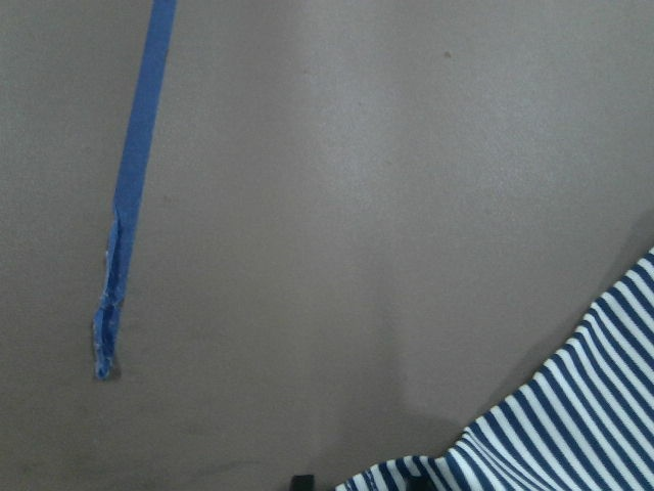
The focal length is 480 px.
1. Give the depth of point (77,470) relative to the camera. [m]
The camera is 0.153 m from point (77,470).
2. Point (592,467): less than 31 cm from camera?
Yes.
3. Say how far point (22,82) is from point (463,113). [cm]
About 17.8 cm, straight-line.
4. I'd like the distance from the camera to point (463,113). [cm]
Its depth is about 19.8 cm.
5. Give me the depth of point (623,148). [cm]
About 19.9 cm.
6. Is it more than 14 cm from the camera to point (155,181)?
Yes.
